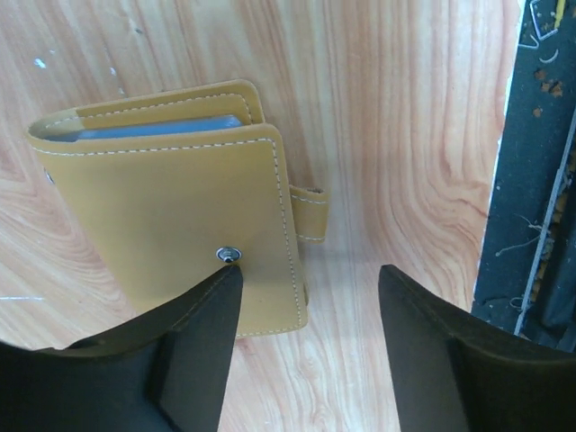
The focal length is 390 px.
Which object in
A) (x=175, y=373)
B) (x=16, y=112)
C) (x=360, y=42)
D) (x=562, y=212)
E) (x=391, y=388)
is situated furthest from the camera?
(x=391, y=388)

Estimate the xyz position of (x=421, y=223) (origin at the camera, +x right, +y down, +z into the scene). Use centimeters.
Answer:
(5.1, 0.3, 14.7)

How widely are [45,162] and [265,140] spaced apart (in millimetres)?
65

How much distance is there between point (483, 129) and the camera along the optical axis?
0.122 meters

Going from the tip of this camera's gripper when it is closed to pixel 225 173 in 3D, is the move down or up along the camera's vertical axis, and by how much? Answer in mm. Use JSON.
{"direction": "up", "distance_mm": 32}

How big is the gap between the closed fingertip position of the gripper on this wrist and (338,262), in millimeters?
20

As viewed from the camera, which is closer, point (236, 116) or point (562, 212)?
point (236, 116)

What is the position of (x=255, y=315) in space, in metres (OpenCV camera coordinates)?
(-0.013, 0.040, 0.157)

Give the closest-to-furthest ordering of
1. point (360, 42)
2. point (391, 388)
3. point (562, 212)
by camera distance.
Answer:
point (360, 42), point (562, 212), point (391, 388)

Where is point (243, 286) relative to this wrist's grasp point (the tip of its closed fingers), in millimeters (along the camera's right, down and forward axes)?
(-24, 7, -1)

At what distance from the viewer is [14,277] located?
181 millimetres

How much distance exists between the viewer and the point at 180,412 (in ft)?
0.300

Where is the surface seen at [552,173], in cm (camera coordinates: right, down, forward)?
(10.5, -1.7, 14.8)

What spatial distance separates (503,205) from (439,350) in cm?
10.6

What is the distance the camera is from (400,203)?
0.465 feet

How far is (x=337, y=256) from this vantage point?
16.0cm

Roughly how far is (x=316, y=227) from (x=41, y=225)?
0.111 meters

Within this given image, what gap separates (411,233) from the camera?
0.150m

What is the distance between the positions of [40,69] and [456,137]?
0.431 ft

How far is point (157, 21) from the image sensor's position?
110 millimetres

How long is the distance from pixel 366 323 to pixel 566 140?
0.374 feet

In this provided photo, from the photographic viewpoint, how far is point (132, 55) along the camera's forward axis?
0.116 meters

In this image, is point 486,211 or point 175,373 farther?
point 486,211

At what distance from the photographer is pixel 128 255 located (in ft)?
0.458

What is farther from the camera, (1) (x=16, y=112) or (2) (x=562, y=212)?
(2) (x=562, y=212)

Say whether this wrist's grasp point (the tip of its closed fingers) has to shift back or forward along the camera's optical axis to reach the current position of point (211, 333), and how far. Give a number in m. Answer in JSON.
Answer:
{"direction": "back", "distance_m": 0.030}
